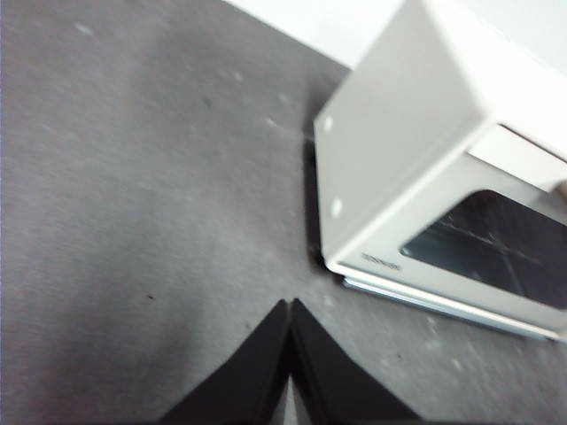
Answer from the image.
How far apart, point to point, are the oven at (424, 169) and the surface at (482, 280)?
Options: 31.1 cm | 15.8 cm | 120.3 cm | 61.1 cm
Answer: 15.8 cm
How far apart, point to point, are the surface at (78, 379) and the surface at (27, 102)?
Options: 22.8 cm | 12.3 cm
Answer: 22.8 cm
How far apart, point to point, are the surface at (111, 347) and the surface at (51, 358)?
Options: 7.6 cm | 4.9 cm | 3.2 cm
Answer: 3.2 cm
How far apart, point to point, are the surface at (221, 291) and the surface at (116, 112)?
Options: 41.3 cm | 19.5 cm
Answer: 19.5 cm
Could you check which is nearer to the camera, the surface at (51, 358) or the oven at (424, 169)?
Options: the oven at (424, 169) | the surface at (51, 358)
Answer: the surface at (51, 358)
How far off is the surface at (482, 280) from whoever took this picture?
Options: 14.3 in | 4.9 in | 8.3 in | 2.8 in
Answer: 14.3 in
